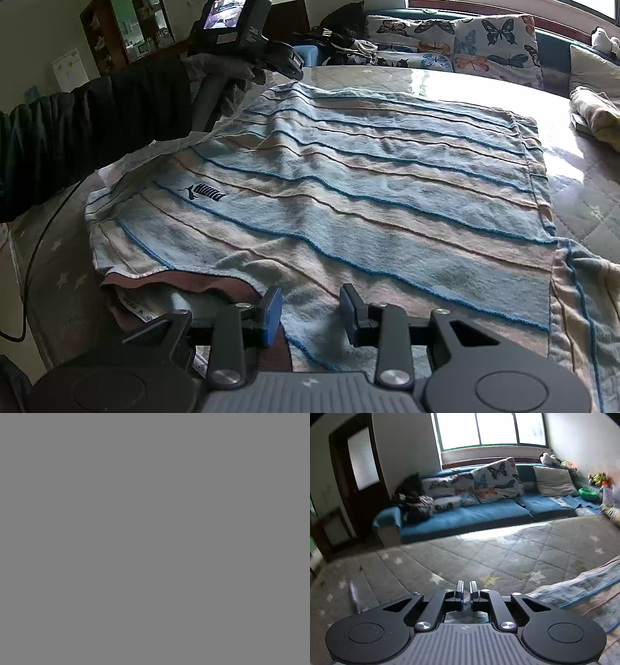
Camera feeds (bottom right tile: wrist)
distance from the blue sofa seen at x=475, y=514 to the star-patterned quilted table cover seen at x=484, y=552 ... 1.0 meters
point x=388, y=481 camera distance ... 1.6 meters
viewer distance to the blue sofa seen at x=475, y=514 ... 1.2 meters
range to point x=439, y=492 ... 1.5 meters
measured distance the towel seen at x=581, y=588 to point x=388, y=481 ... 2.1 meters
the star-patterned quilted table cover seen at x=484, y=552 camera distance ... 0.3 meters
